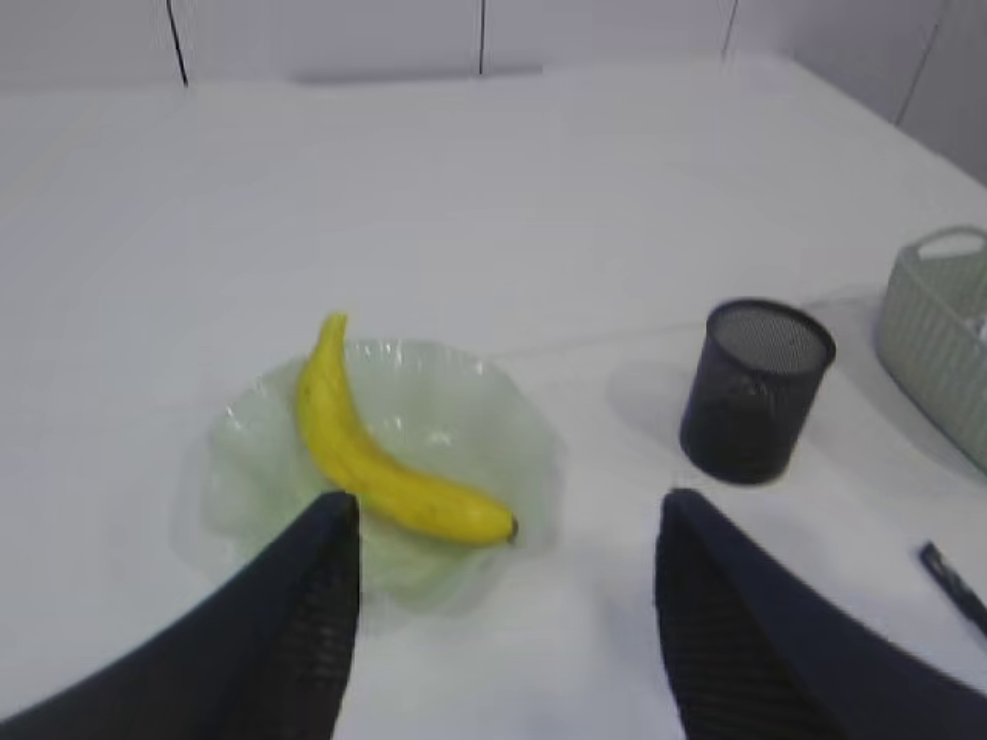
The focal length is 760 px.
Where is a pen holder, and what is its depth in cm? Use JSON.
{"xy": [754, 393], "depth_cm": 49.2}
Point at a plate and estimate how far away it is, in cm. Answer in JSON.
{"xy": [249, 464], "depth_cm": 48.4}
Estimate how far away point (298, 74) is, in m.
1.044
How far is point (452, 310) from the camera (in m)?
0.682
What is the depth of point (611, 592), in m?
0.467
